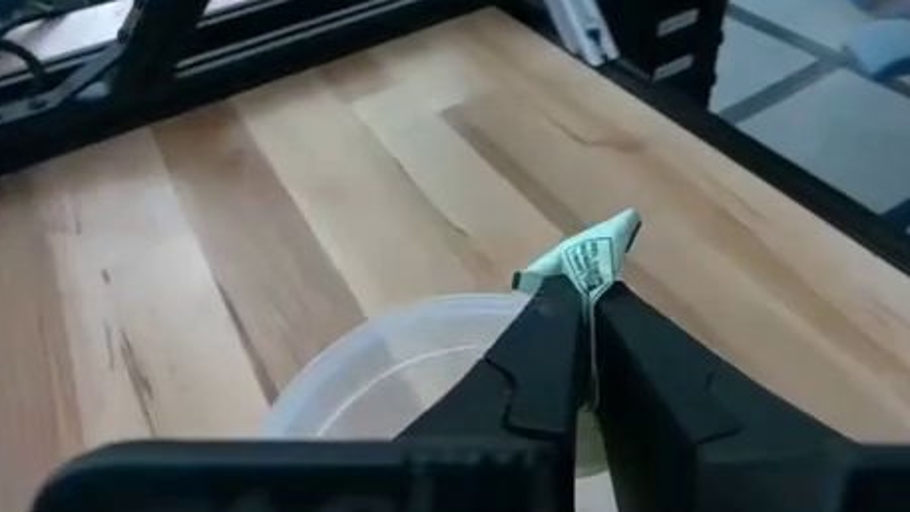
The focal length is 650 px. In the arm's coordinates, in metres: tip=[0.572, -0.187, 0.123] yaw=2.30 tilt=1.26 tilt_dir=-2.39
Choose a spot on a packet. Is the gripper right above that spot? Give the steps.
Packet: pixel (602, 238)
Where the gripper would land: below the image
Gap right in the image ≈ 0.004 m
Gap up in the image ≈ 0.013 m
Image right, in the arm's axes = (cos(yaw), sin(yaw)) = (cos(2.30), sin(2.30)) = (-0.666, 0.746)
Image up, in the arm's axes = (-sin(yaw), cos(yaw)) = (-0.746, -0.666)
Move = gap right × image right + gap up × image up = 0.004 × (-0.666, 0.746) + 0.013 × (-0.746, -0.666) = (-0.012, -0.006) m
Target = tip + move = (0.572, -0.187) + (-0.012, -0.006) = (0.560, -0.193) m
Length of the move = √((-0.012)² + (-0.006)²) = 0.013 m
Lined up (within 0.02 m)? 0.013 < 0.02, so yes
